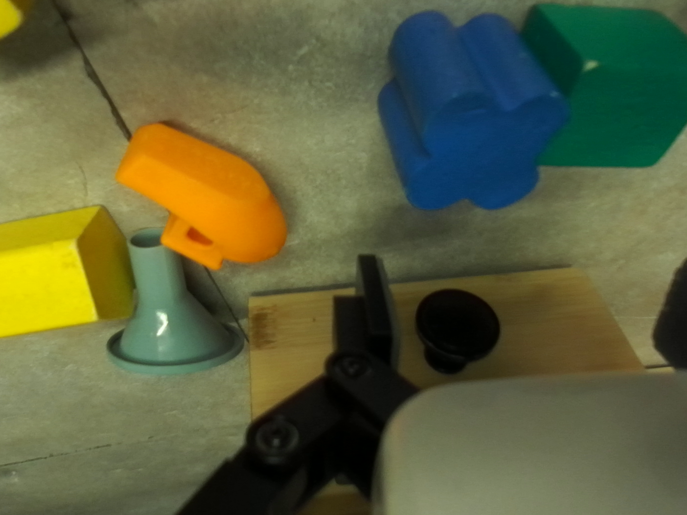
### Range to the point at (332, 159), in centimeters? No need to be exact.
Its depth is about 18 centimeters.

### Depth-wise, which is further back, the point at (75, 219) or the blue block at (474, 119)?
I think the point at (75, 219).

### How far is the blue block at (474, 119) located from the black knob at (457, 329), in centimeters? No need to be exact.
About 8 centimeters apart.

